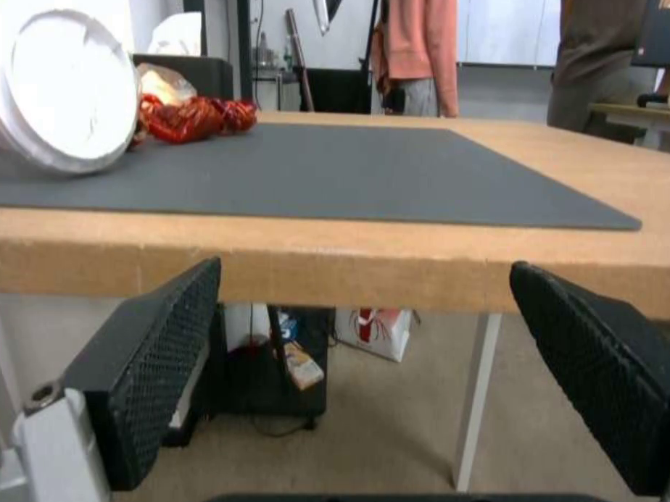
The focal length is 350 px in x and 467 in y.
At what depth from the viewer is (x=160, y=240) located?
0.148m

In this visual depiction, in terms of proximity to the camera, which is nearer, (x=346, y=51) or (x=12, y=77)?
(x=12, y=77)

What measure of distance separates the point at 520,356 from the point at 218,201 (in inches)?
58.88

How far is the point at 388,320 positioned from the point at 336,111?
167.6cm

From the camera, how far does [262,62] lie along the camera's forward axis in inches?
68.91

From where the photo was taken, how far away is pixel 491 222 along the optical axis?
0.181m

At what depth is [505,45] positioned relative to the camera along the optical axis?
2349mm

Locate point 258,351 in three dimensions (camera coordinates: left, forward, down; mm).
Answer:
(269, 1240, 266)

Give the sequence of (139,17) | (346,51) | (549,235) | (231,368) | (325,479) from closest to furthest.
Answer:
(549,235), (139,17), (325,479), (231,368), (346,51)

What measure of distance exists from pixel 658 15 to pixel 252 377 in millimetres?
1453

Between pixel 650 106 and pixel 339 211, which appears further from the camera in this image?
pixel 650 106

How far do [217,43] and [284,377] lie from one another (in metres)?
0.807

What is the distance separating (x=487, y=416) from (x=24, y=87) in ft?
4.108

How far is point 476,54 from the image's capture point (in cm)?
236.2

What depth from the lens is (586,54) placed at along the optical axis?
140.2 cm

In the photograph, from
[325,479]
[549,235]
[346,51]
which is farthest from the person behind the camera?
[346,51]

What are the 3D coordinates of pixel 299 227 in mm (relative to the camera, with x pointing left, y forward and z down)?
(17, 167, -8)

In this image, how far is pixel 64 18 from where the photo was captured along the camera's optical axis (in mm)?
208

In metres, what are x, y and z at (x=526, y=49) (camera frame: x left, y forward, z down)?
(-1.287, 2.357, -1.019)

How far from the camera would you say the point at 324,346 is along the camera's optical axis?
4.215 ft

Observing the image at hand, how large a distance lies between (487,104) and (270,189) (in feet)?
9.623

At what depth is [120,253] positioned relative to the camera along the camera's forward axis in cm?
14.5
